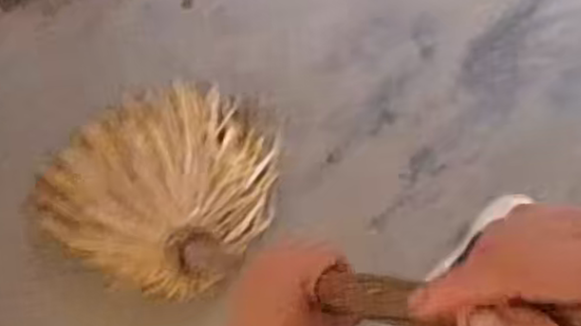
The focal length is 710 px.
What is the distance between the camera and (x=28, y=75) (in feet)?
4.47

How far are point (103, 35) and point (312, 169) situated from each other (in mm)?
472

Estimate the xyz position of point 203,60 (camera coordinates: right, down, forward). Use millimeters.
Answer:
(-165, -190, 1354)

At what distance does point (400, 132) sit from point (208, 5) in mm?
427

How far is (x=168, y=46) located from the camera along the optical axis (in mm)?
1363

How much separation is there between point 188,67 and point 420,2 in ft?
1.46

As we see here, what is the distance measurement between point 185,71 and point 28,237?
0.46 metres

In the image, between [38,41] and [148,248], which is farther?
[38,41]

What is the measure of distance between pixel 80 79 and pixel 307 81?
0.43 meters

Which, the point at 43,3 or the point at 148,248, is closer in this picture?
the point at 148,248

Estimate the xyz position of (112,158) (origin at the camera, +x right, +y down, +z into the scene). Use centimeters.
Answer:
(-31.7, -0.8, 125.3)

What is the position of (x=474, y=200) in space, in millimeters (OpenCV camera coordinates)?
(314, 67, 1269)

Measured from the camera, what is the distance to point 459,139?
1283 mm

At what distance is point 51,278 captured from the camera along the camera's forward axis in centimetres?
139.3

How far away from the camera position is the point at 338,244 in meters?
1.27

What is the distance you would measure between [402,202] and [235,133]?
319 mm

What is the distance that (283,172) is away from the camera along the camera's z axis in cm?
129.0

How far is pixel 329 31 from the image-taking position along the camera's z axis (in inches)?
52.56

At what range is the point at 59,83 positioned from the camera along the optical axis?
136.2 centimetres

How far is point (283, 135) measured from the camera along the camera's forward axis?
4.277 feet
